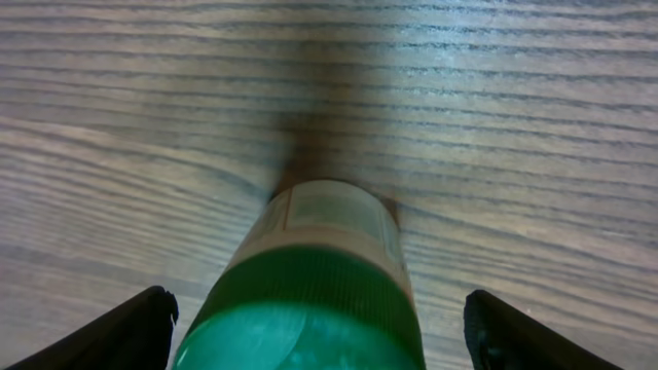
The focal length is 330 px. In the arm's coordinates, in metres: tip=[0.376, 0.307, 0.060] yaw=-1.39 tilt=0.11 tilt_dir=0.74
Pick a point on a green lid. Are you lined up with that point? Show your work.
Green lid: pixel (304, 309)
Going straight down, the gripper lands at: (334, 214)
Error right in the image ~ -0.003 m
Error up in the image ~ 0.016 m (measured in the arm's xy plane; from this camera angle, the point appears below the landing spot)
Image right, in the arm's axes = (cos(yaw), sin(yaw)) = (cos(-1.39), sin(-1.39)) = (0.180, -0.984)
Image up, in the arm's axes = (-sin(yaw), cos(yaw)) = (0.984, 0.180)
Move = error right * image right + error up * image up = -0.003 * (0.180, -0.984) + 0.016 * (0.984, 0.180) = (0.015, 0.006) m
Goal = tip + move = (0.376, 0.307) + (0.015, 0.006) = (0.391, 0.313) m
Distance to move = sqrt(0.015**2 + 0.006**2) = 0.016 m
Lined up (within 0.02 m)? 0.016 < 0.02, so yes
